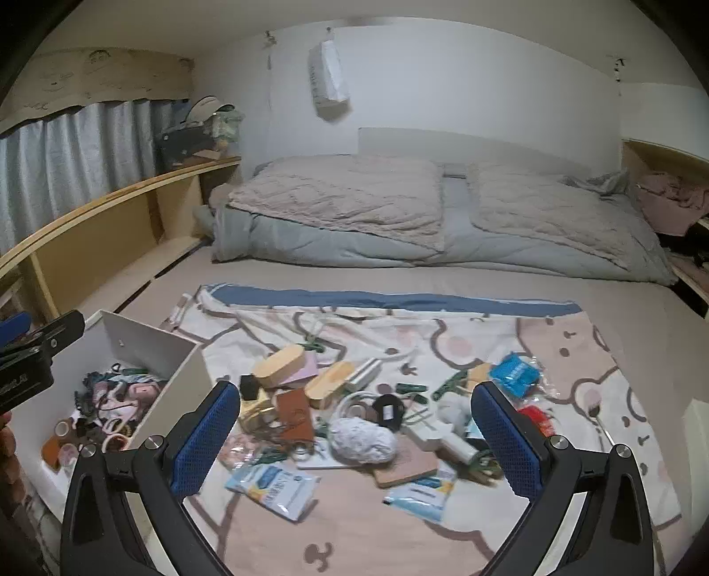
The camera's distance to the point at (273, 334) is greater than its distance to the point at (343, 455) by 216 millimeters.
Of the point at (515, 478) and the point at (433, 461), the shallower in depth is the point at (515, 478).
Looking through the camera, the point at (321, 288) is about 671 millimeters away.
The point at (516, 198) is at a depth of 742 millimeters.
